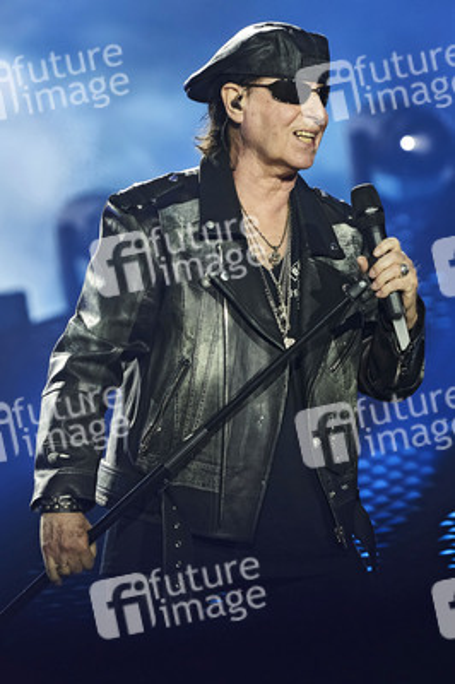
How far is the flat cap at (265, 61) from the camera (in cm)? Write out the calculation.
Opposite edges: (184, 83), (329, 51)
True span ≈ 22.9 cm
Span in the image = √((329 − 184)² + (83 − 51)²) = 148 px
Focal length ≈ 3570 px
Distance = focal length × true span ÷ span in the image = 3570 × 22.9 ÷ 148 = 552.4 cm
